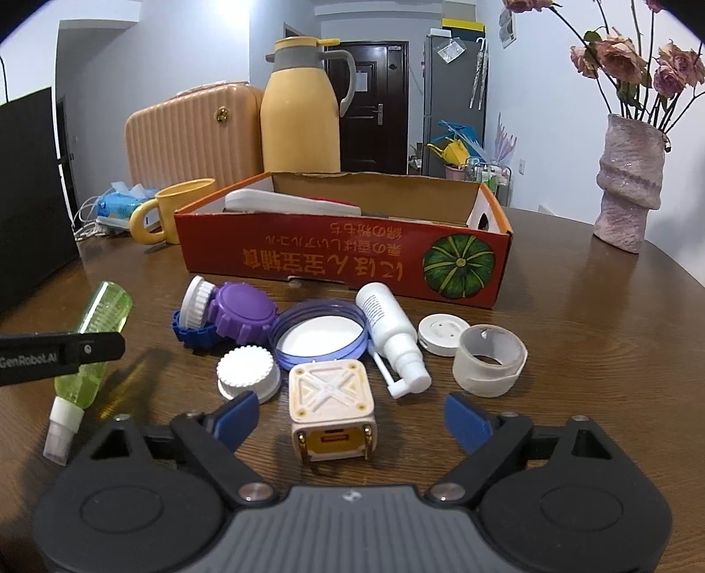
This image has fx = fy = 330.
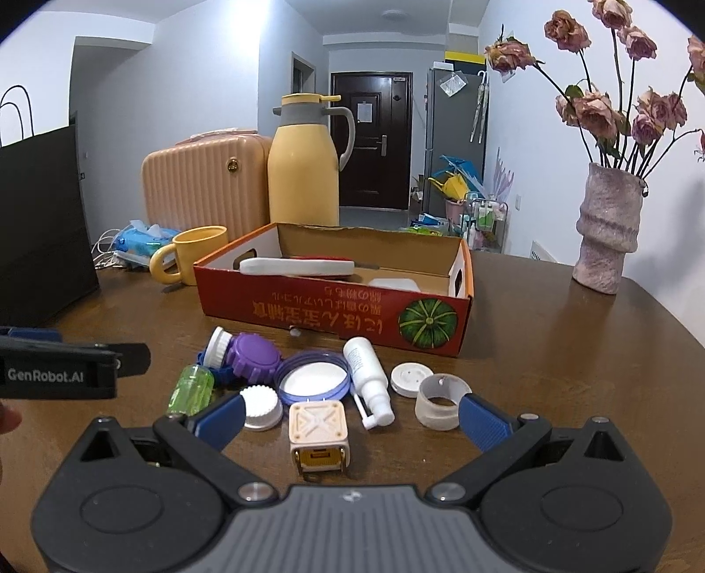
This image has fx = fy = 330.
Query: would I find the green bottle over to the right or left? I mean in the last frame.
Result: left
